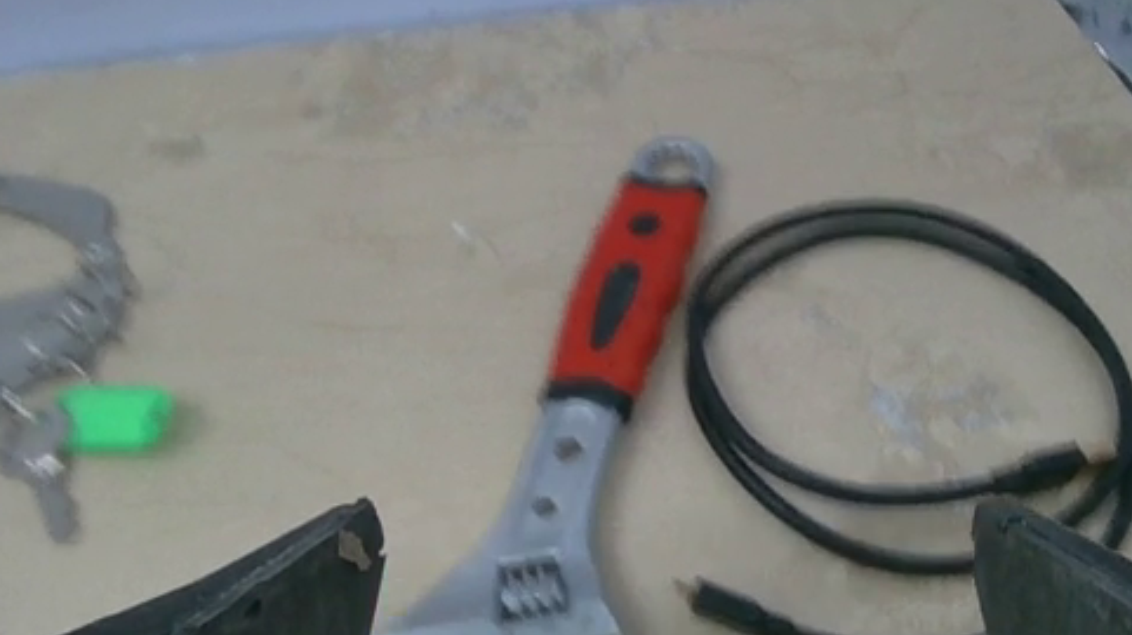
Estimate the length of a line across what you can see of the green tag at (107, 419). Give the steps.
Physical size ≈ 3.3 cm
Opposite edges: (69, 419), (170, 419)
Size in pixels = 170 - 69 = 101 px
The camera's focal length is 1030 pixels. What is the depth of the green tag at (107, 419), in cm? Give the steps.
Distance = focal length × physical size / size in pixels = 1030 × 3.3 / 101 = 33.7 cm
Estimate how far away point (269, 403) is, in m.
0.330
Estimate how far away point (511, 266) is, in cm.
37.0
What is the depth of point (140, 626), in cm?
9.6
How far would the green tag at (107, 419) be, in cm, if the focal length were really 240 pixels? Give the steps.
Distance = focal length × physical size / size in pixels = 240 × 3.3 / 101 = 7.8 cm
